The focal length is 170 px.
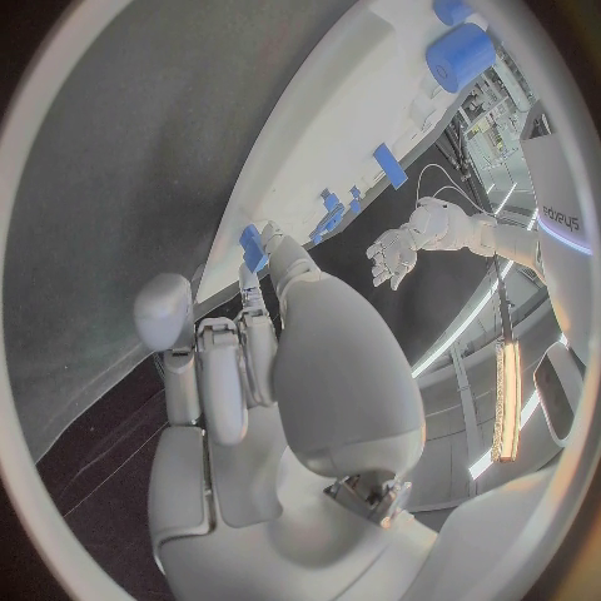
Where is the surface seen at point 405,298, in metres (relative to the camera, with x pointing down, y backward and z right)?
(-0.009, -1.027, 0.769)

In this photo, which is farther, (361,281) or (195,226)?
(361,281)

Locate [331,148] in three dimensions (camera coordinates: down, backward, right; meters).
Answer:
(-0.073, -0.084, 0.022)

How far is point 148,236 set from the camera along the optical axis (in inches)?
2.48

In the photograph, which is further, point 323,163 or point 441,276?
point 441,276

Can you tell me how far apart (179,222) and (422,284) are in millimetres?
1313

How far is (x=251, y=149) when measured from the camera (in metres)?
0.073

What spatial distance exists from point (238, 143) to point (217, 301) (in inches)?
8.21

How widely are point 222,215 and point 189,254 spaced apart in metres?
0.032

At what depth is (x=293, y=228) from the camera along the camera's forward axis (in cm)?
21.2

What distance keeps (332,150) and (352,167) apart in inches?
2.39

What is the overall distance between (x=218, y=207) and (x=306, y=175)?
5.6cm

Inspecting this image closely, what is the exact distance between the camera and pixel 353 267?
104.9 centimetres

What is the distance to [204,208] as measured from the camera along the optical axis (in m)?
0.083

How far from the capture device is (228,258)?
145 mm

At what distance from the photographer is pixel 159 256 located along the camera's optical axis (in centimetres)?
8.0

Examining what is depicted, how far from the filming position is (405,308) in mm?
1042

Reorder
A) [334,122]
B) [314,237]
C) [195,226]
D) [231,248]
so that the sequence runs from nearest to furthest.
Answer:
[334,122]
[195,226]
[231,248]
[314,237]

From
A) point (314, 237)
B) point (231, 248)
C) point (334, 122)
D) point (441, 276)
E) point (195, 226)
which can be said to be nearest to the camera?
point (334, 122)

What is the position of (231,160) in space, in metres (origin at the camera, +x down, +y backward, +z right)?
(-0.056, -0.070, -0.032)

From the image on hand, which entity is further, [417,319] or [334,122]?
[417,319]

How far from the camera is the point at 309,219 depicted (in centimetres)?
22.7

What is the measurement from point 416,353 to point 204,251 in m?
1.466
